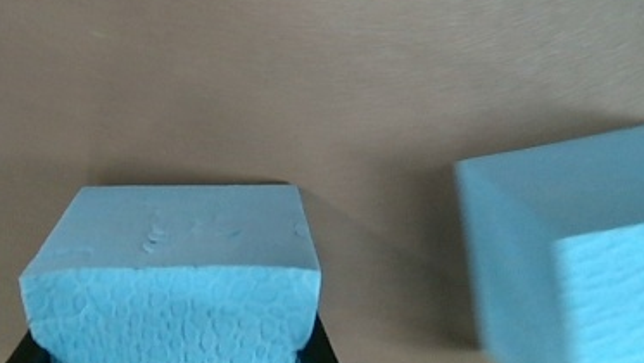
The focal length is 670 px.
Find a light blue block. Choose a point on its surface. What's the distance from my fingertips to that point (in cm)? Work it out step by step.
Where the fingertips would meet: at (179, 331), depth ≈ 16.4 cm
Light blue block: at (171, 296), depth ≈ 12.5 cm
Forward = object depth − fingertip depth = 12.5 − 16.4 = -3.9 cm
Right of the fingertips ≈ 0.1 cm
Down from the fingertips ≈ -2.1 cm
Distance = √(forward² + right² + down²) = √((-3.9)² + 0.1² + (-2.1)²) = 4.4 cm
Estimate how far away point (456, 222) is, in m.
0.19
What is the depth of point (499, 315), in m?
0.18
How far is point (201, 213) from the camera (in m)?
0.16
